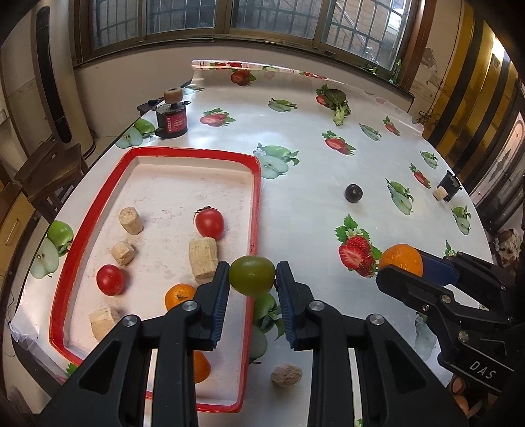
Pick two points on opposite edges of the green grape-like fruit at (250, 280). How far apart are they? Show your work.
True span ≈ 2.5 cm
Opposite edges: (247, 296), (256, 255)
Apparent span = √((256 − 247)² + (296 − 255)²) = 42 px
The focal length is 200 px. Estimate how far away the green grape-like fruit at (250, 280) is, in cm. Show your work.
Depth = focal length × true span / apparent span = 200 × 2.5 / 42 = 11.9 cm
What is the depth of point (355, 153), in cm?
38.4
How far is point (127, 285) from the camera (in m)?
0.177
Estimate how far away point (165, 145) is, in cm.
32.9
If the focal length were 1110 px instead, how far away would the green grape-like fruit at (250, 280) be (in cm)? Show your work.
Depth = focal length × true span / apparent span = 1110 × 2.5 / 42 = 66.1 cm
